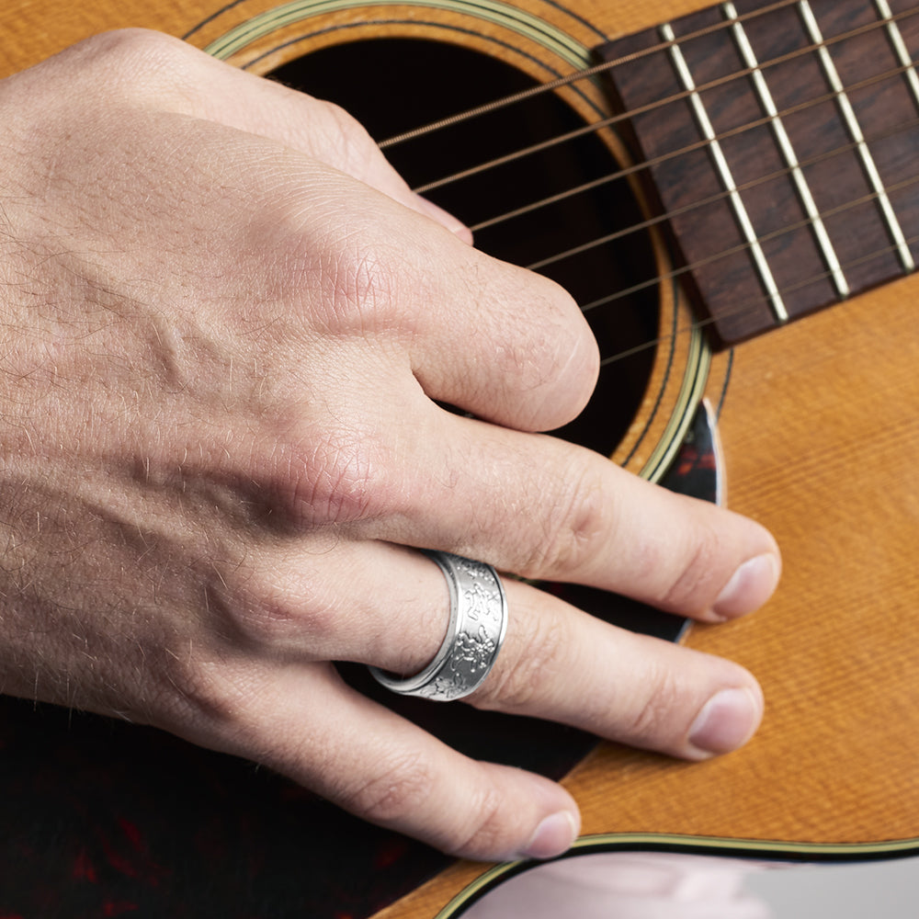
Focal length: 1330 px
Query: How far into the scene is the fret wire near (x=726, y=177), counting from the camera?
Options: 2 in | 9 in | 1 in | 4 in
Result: 9 in
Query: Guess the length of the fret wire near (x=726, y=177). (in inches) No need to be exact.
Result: 2 in.
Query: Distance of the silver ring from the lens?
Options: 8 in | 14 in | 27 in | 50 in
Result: 8 in
